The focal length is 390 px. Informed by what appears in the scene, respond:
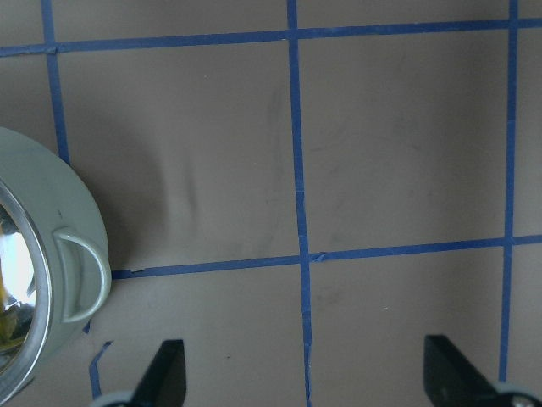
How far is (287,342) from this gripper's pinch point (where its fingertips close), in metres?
0.309

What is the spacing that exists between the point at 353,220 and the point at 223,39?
0.232m

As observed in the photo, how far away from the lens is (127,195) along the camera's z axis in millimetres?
413

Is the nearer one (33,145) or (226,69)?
(33,145)

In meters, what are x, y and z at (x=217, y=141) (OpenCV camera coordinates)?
(-0.057, -0.066, 0.410)

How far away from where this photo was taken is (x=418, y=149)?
0.426 metres

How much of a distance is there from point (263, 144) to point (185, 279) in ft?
0.559

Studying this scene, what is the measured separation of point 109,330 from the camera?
1.429ft

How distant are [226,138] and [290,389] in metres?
0.299

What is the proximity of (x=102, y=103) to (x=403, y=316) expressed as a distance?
0.403 m

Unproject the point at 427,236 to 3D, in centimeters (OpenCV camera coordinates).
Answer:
(17.5, 3.6, 44.3)

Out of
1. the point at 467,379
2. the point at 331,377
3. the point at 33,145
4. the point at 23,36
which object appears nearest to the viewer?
the point at 467,379

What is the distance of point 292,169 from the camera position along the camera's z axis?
1.379ft

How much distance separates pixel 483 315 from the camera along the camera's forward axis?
0.463 meters

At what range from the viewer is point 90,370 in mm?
442

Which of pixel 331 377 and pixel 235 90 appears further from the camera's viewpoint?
pixel 331 377

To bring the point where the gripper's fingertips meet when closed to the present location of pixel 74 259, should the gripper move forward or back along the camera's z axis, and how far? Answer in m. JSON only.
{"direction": "forward", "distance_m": 0.148}

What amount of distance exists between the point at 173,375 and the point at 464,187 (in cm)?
40.1

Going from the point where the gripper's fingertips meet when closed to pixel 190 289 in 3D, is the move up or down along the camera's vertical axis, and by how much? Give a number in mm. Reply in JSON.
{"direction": "down", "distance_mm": 36}

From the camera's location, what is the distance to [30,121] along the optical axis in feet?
1.297

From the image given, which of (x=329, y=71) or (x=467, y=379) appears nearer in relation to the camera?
(x=467, y=379)

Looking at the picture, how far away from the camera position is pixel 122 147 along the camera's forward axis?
40.5 cm

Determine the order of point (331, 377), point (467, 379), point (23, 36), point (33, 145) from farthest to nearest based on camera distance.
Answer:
point (331, 377), point (23, 36), point (33, 145), point (467, 379)

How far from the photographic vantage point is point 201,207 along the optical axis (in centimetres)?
42.1

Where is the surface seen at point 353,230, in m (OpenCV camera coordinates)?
(0.090, 0.028, 0.436)

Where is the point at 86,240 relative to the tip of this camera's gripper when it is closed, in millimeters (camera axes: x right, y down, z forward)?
(-152, -31, 136)

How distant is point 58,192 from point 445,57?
0.398 metres
